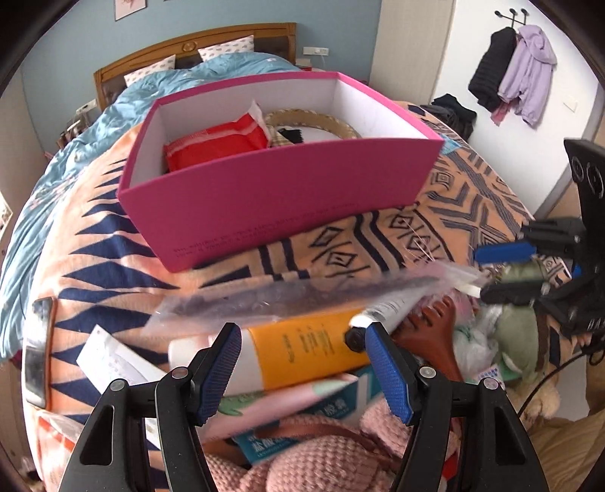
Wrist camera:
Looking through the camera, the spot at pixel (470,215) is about 0.28 meters away.
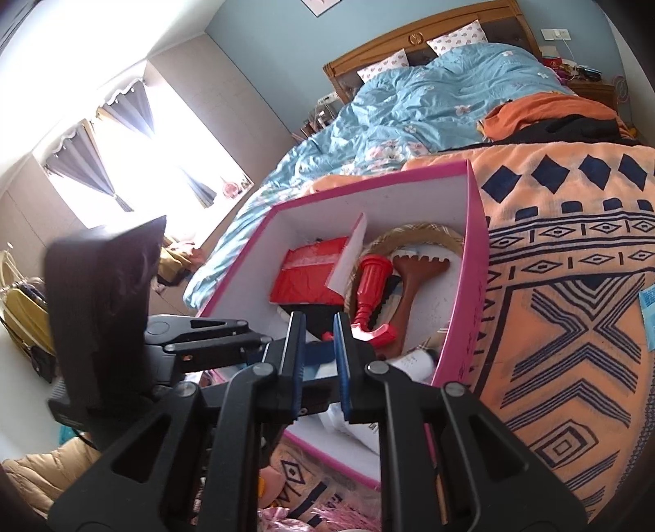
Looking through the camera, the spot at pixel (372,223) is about 0.30 meters away.
